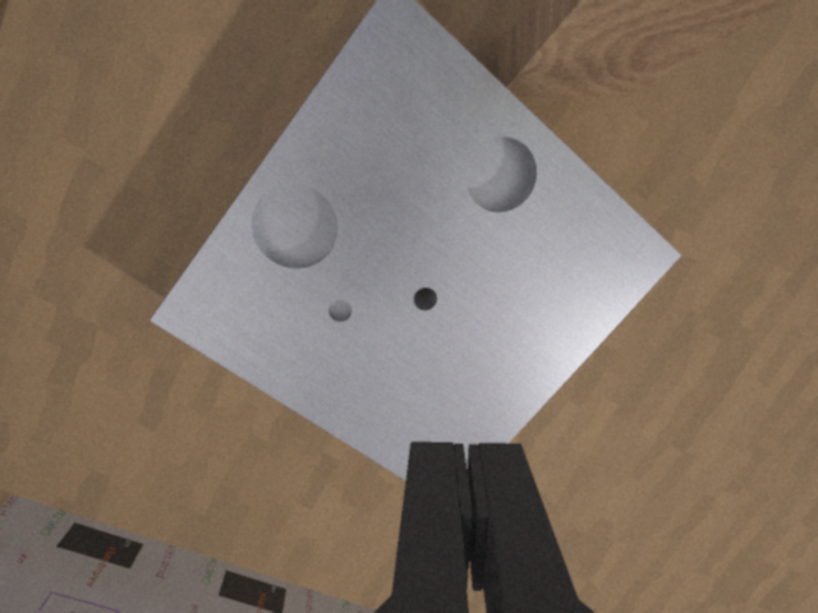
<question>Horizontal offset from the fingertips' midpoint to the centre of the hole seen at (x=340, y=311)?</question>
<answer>Approximately 3.5 centimetres.</answer>
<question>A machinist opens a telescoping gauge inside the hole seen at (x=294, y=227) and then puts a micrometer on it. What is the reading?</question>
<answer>Approximately 4.3 centimetres.</answer>
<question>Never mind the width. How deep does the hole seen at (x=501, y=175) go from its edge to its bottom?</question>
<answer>Approximately 1.5 centimetres.</answer>
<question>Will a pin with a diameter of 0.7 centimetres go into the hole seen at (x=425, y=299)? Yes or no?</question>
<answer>Yes.</answer>
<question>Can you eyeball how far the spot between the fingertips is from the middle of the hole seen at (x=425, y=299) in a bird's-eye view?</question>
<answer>Approximately 1.3 centimetres.</answer>
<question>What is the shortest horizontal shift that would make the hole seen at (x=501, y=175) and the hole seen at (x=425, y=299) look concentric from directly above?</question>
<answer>Approximately 7.5 centimetres.</answer>
